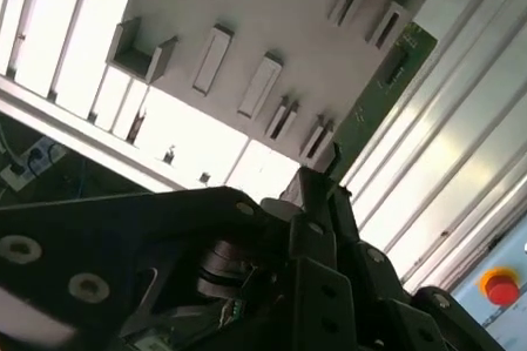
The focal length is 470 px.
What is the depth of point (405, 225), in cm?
47.6
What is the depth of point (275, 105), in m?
0.410
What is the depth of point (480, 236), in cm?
47.3
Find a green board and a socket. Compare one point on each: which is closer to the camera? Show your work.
Green board: pixel (387, 93), depth ≈ 16.1 cm
Socket: pixel (17, 181), depth ≈ 140.1 cm
Comparison: 16.1 < 140.1
Closer: green board
